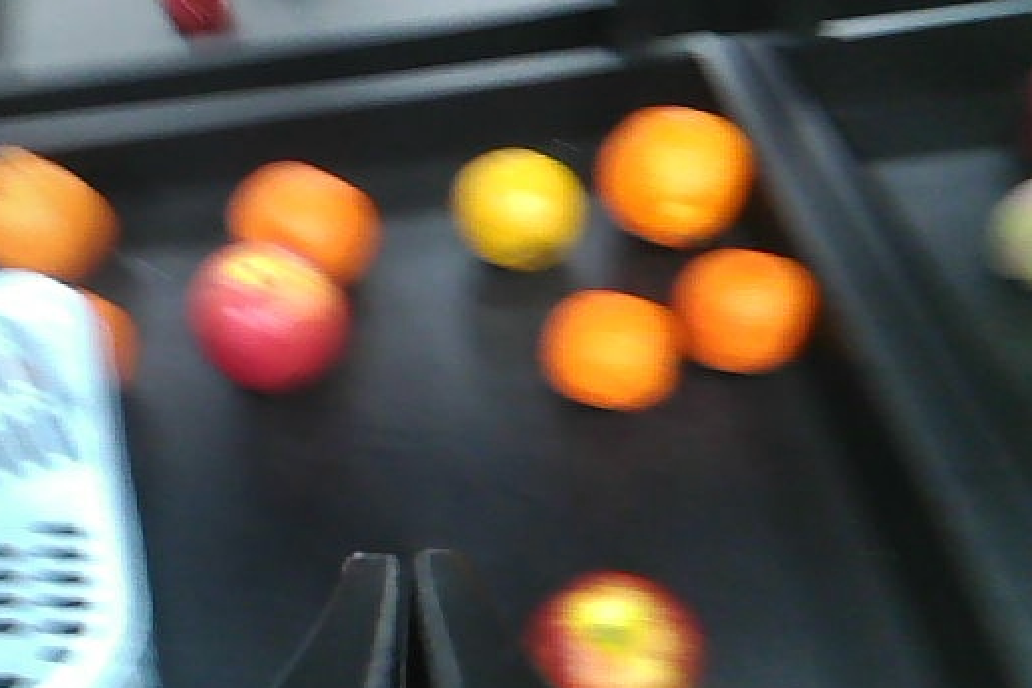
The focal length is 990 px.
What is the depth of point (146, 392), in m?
0.686
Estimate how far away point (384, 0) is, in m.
1.044
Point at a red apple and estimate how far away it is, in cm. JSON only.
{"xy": [615, 641], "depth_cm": 43.6}
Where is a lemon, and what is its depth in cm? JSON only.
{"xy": [517, 203], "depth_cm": 66.9}
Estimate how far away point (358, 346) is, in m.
0.687
